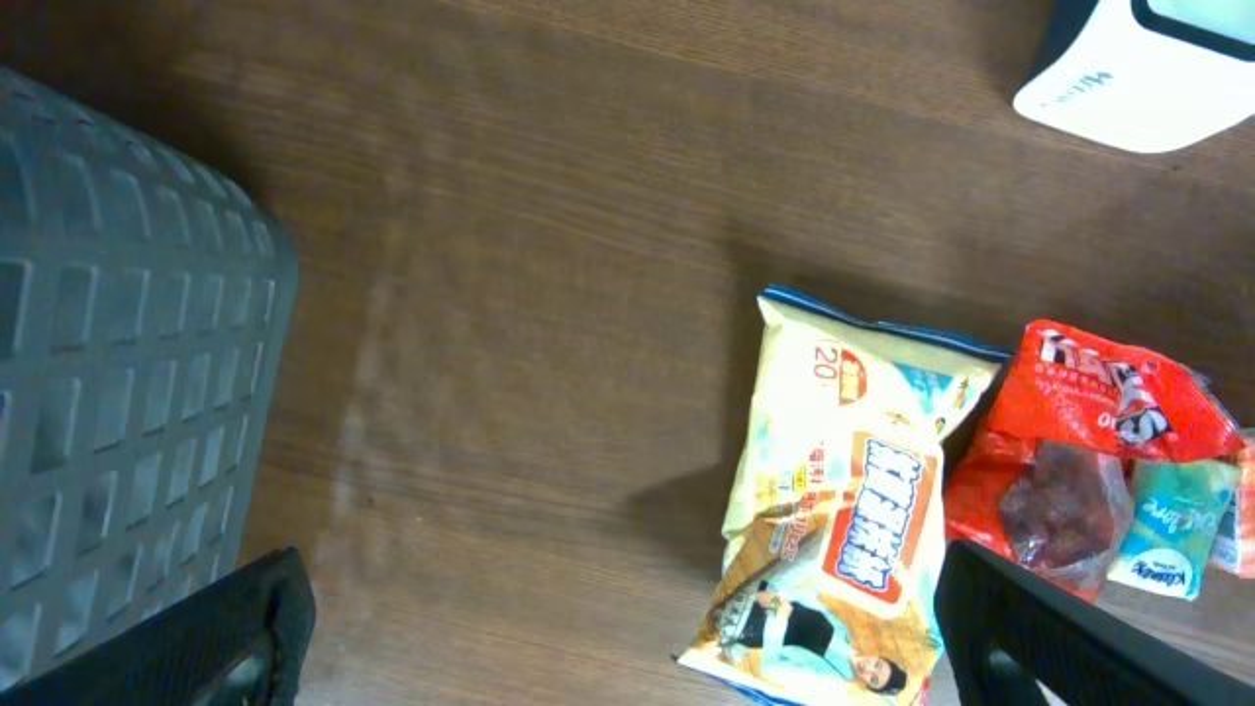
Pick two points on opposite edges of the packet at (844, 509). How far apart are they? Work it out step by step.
Real size ≈ 10.3 cm
Opposite edges: (736, 486), (941, 531)
Size in the image = √((941 - 736)² + (531 - 486)²) = 210 px
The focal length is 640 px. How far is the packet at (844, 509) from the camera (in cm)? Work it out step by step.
Depth = focal length × real size / size in the image = 640 × 10.3 / 210 = 31.4 cm
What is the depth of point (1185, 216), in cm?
34.5
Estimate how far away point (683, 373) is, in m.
0.35
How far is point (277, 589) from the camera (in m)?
0.09
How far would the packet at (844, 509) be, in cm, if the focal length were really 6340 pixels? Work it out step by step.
Depth = focal length × real size / size in the image = 6340 × 10.3 / 210 = 311.0 cm
